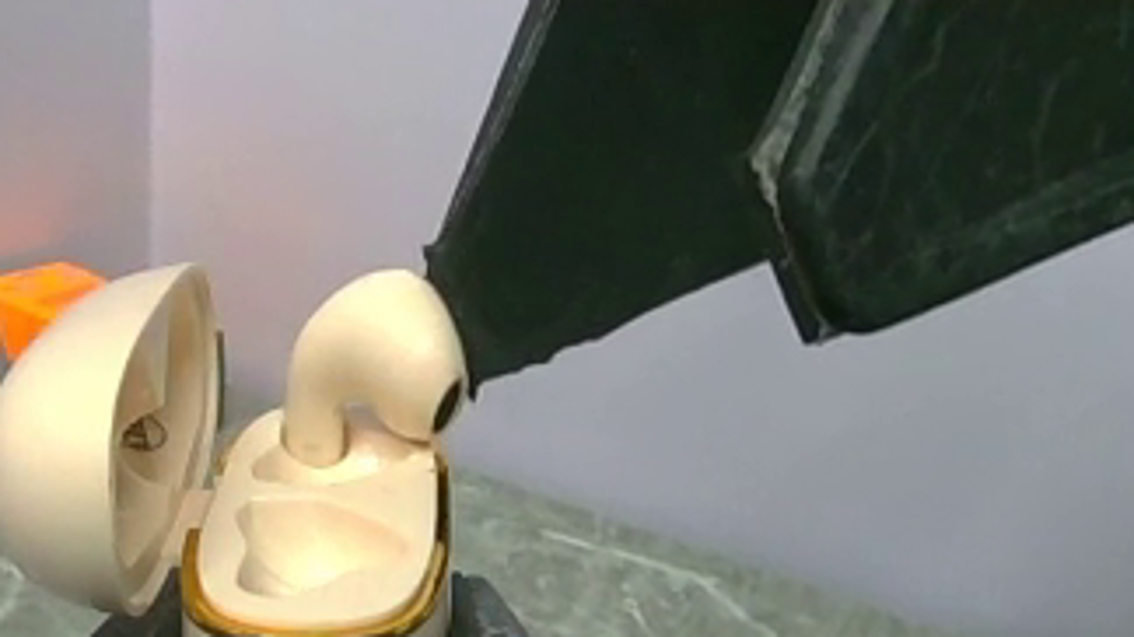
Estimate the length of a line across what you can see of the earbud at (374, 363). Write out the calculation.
Physical size: about 1.7 cm
Endpoints: (288, 384), (461, 343)
Size in the image = sqrt((461 - 288)^2 + (384 - 343)^2) = 178 px
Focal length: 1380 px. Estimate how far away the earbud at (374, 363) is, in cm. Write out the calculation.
Distance = focal length * physical size / size in the image = 1380 * 1.7 / 178 = 13.2 cm
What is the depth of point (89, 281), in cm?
90.2
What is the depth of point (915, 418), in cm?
73.5
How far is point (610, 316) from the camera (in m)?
0.154
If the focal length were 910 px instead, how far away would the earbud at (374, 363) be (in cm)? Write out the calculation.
Distance = focal length * physical size / size in the image = 910 * 1.7 / 178 = 8.7 cm
